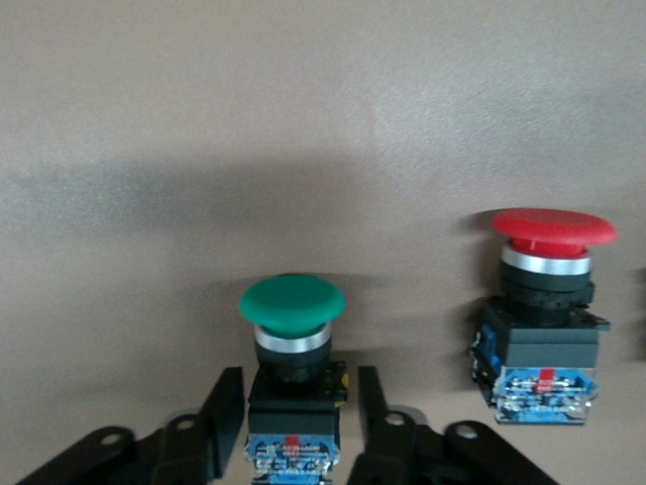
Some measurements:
Camera frame vertical offset sign from the tool axis for the green-capped button at 291,304:
up
the red-capped button at 545,304 lateral offset from the fingertips (mm; count left as positive):
-87
the green-capped button at 291,304 camera distance (mm):
137
